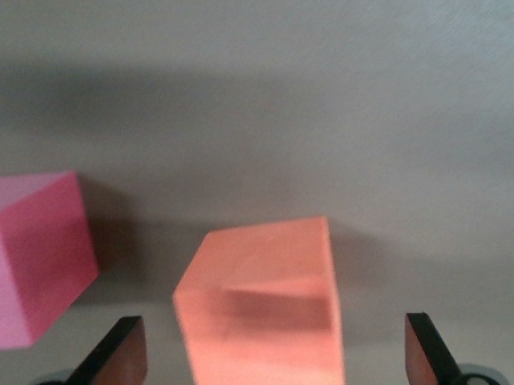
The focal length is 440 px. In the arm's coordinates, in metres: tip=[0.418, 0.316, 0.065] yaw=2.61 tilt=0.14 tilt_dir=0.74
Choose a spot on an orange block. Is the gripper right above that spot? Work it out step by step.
Orange block: at (263, 322)
Where the gripper would land: (277, 312)
Offset right in the picture ≈ -0.005 m
Offset up in the picture ≈ -0.005 m
Picture right, in the arm's axes = (cos(yaw), sin(yaw)) = (cos(2.61), sin(2.61)) = (-0.862, 0.507)
Picture up, in the arm's axes = (-sin(yaw), cos(yaw)) = (-0.507, -0.862)
Move = offset right × picture right + offset up × picture up = -0.005 × (-0.862, 0.507) + (-0.005) × (-0.507, -0.862) = (0.007, 0.002) m
Goal = tip + move = (0.418, 0.316) + (0.007, 0.002) = (0.425, 0.318) m
Distance to move = √(0.007² + 0.002²) = 0.007 m
Lined up (within 0.02 m)? 0.007 < 0.02, so yes
